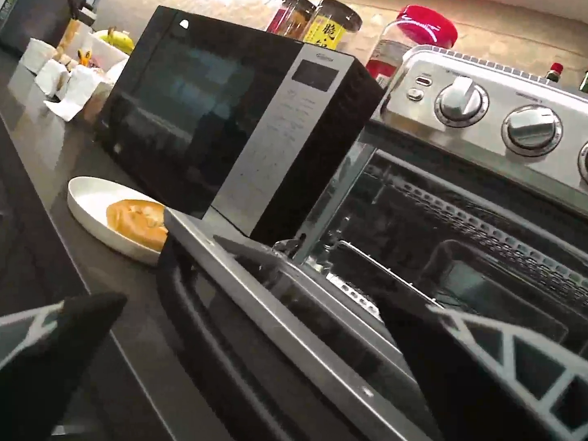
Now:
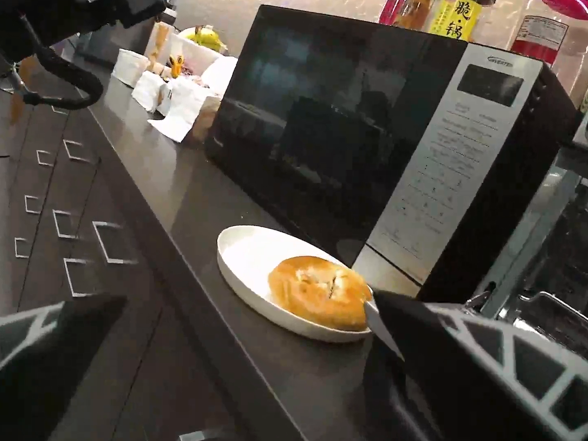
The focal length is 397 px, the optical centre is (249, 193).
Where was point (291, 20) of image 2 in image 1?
[179, 20]
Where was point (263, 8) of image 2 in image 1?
[159, 8]
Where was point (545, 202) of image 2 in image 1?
[348, 170]
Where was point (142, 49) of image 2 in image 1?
[53, 42]
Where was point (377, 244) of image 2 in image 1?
[218, 205]
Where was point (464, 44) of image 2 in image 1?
[301, 44]
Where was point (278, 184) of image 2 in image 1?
[149, 159]
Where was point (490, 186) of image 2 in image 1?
[306, 156]
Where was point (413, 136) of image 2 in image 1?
[255, 116]
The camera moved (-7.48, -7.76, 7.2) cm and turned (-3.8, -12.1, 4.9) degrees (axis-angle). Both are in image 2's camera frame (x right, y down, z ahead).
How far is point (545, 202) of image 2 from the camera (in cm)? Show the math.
In image 1: (348, 170)
Lens distortion: too large to triangulate
Estimated depth ≈ 33.0 cm
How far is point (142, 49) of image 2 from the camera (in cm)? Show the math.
In image 1: (53, 42)
Lens distortion: too large to triangulate
Estimated depth ≈ 147.2 cm
